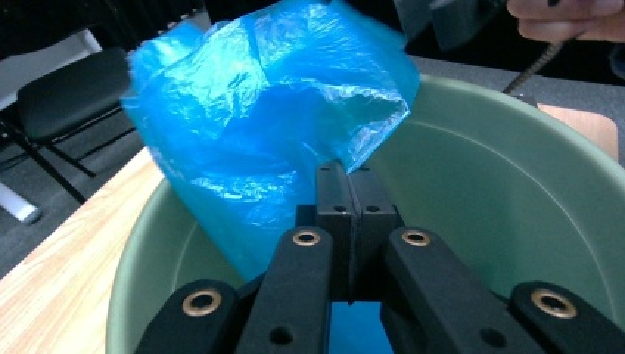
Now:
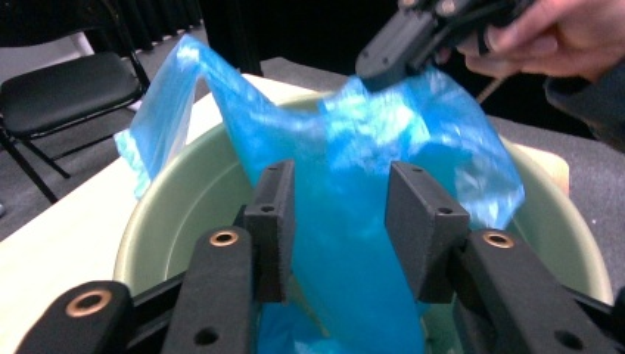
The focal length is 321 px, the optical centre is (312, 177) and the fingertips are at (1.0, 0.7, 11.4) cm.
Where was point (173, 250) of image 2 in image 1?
[182, 260]
